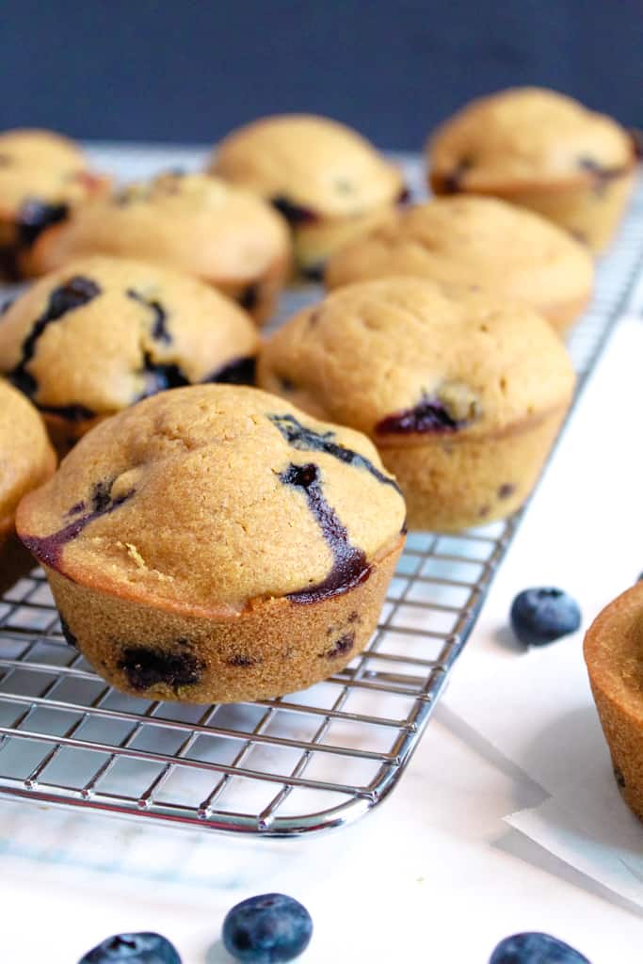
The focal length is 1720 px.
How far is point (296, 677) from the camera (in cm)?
32.2
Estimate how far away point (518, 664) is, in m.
0.344
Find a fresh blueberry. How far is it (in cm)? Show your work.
Position in the image: (544, 615)
Edge pixels: (511, 619), (579, 610)
Size in pixels = sqrt((579 - 511)^2 + (619 - 610)^2) = 69 px
Actual size ≈ 1.4 cm
Distance = focal length * actual size / size in pixels = 1720 * 1.4 / 69 = 34.9 cm
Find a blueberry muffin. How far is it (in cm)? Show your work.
Position in the image: (217, 544)
Edge pixels: (26, 544), (402, 544)
Size in pixels = 402 - 26 = 376 px
Actual size ≈ 7.0 cm
Distance = focal length * actual size / size in pixels = 1720 * 7.0 / 376 = 32.0 cm
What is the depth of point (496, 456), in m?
0.379
